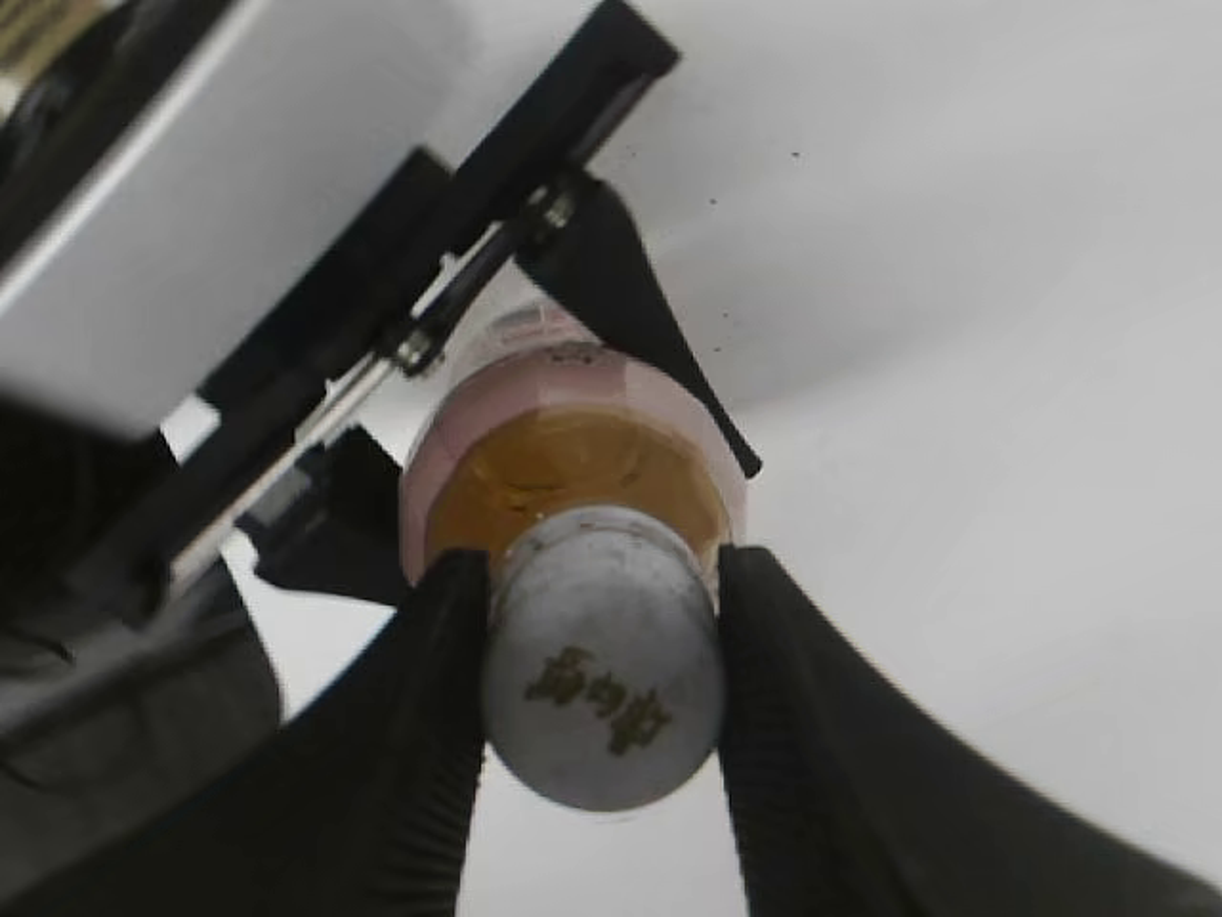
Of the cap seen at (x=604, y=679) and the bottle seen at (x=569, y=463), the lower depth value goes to the cap.
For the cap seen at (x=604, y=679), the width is 2.6 cm.
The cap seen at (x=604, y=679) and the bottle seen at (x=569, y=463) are 5.0 cm apart.
